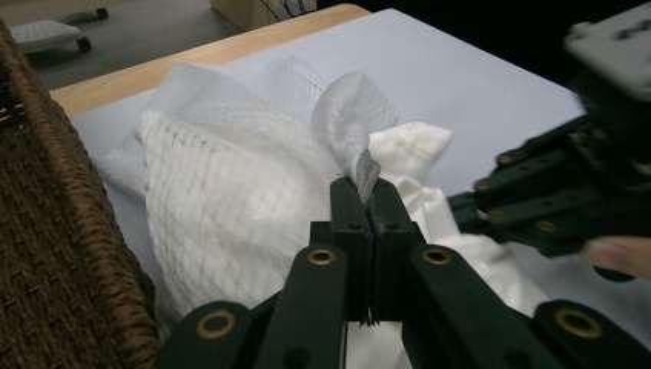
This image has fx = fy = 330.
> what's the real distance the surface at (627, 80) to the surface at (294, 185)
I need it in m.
0.141 metres
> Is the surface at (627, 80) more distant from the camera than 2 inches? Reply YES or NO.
YES
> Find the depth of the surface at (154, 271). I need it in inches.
8.8 inches
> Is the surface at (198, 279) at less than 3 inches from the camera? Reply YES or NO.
NO
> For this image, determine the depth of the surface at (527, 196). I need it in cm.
18.5 centimetres
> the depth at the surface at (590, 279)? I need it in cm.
23.5 centimetres
